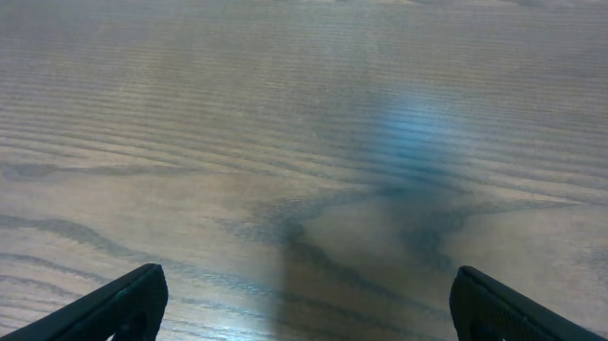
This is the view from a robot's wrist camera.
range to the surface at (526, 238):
19cm.
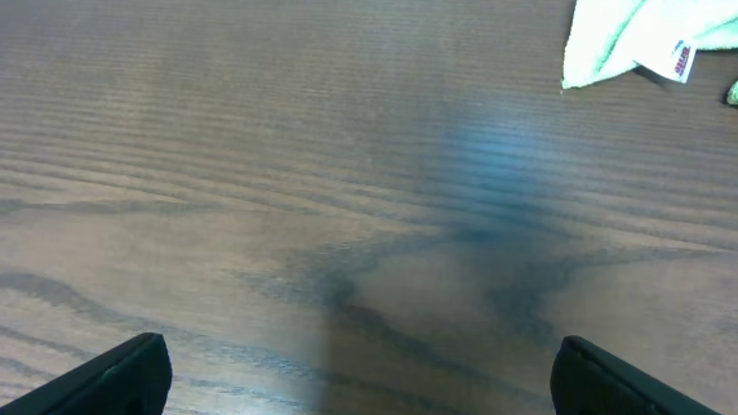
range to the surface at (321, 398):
19cm.
